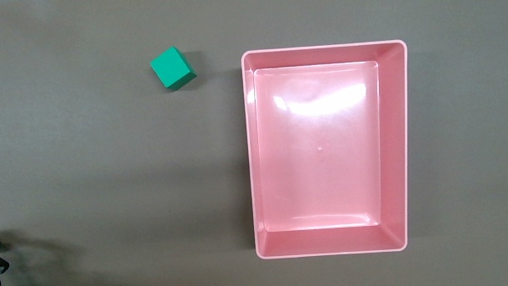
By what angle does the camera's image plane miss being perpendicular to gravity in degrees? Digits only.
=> 5
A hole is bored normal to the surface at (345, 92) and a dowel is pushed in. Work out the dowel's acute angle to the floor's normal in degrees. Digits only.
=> 1
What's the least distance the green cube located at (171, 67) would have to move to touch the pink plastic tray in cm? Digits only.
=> 8.4
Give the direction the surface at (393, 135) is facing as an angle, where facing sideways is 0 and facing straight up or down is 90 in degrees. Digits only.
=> 5
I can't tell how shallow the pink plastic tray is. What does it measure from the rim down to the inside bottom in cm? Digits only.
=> 8.9
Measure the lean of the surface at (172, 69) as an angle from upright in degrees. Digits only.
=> 89
